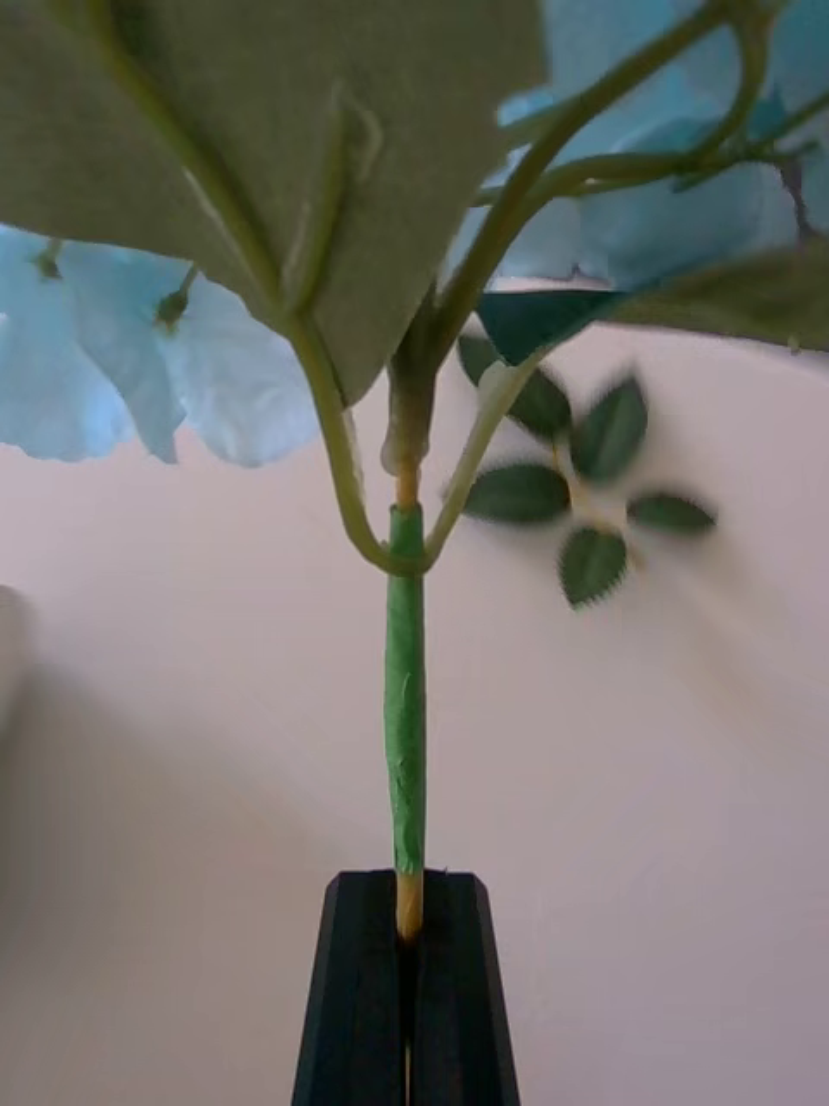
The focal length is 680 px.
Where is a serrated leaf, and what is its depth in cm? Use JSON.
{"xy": [588, 562], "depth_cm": 31.8}
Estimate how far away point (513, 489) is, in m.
0.321
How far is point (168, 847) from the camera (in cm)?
31.2
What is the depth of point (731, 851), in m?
0.304
